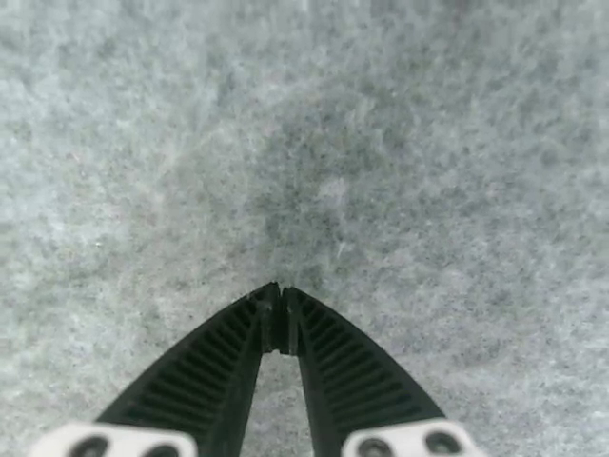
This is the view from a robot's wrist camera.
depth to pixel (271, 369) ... 15 centimetres.
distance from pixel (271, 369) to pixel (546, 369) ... 9 centimetres.
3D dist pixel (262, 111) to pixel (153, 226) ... 5 centimetres.
